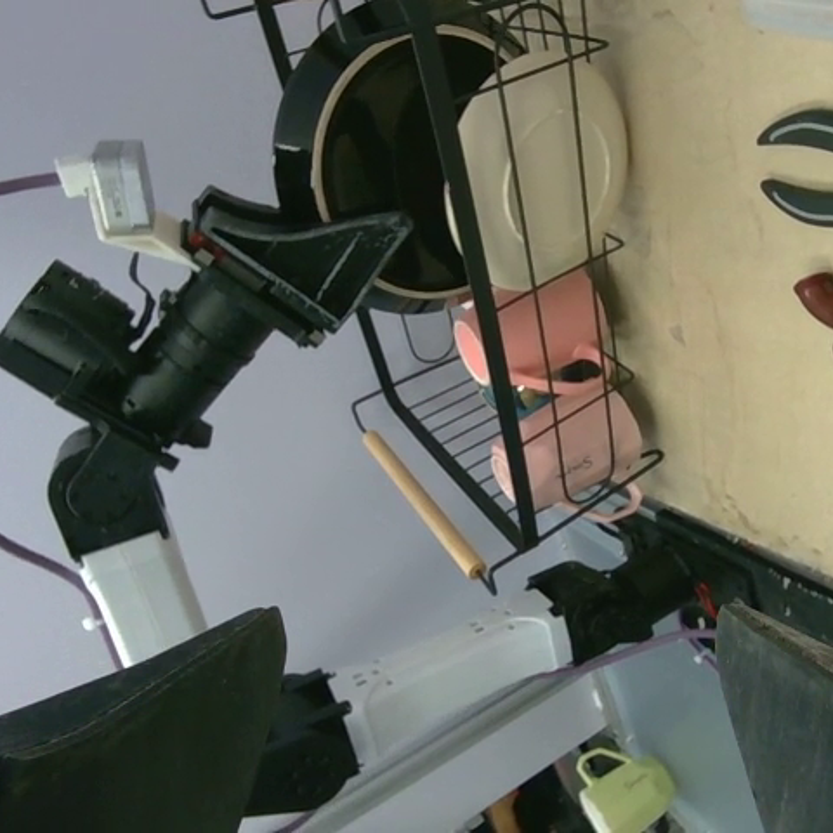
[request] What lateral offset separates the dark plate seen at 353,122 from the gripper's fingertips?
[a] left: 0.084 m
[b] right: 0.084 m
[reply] [a]
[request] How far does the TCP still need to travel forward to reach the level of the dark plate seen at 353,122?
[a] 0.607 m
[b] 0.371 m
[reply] [b]
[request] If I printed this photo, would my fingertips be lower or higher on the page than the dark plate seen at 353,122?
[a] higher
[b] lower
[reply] [b]
